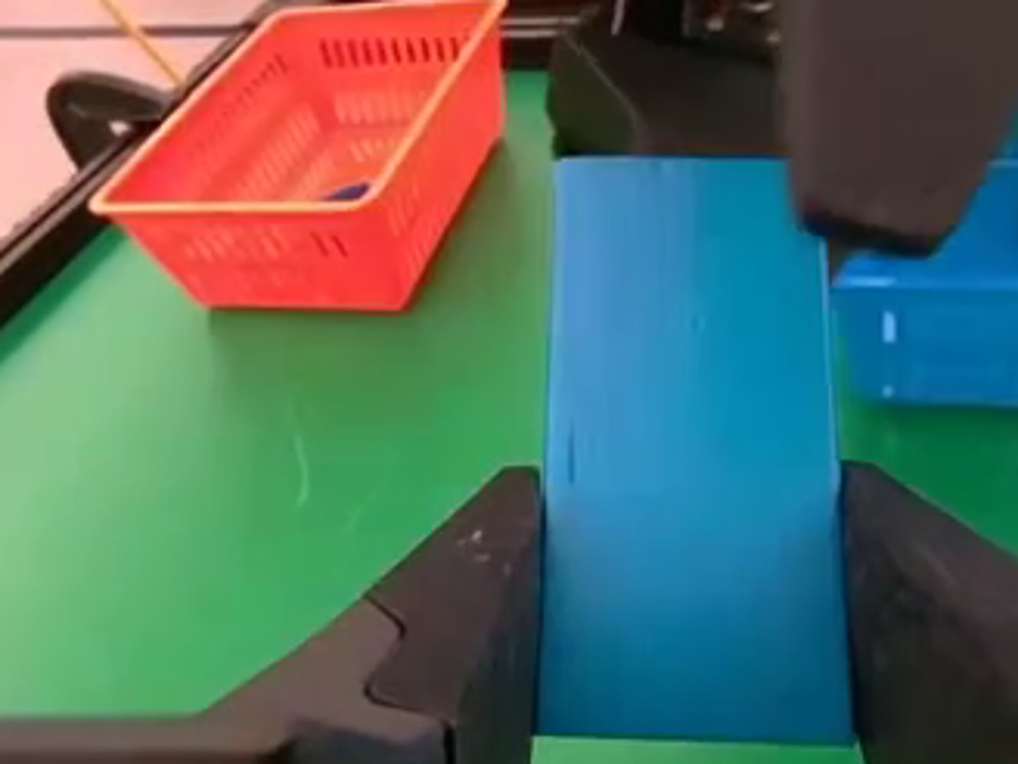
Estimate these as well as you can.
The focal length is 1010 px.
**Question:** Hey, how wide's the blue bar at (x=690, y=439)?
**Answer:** 1.1 inches

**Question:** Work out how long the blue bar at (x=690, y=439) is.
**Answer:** 2.4 inches

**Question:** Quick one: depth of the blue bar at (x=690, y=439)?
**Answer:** 4.0 inches

